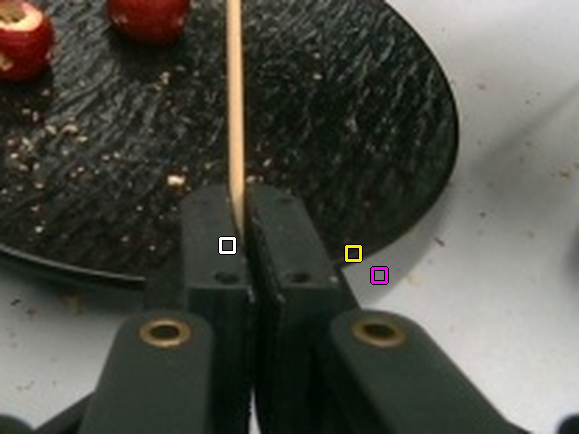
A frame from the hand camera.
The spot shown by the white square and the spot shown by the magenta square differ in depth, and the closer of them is the spot shown by the white square.
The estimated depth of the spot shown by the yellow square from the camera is 15.8 centimetres.
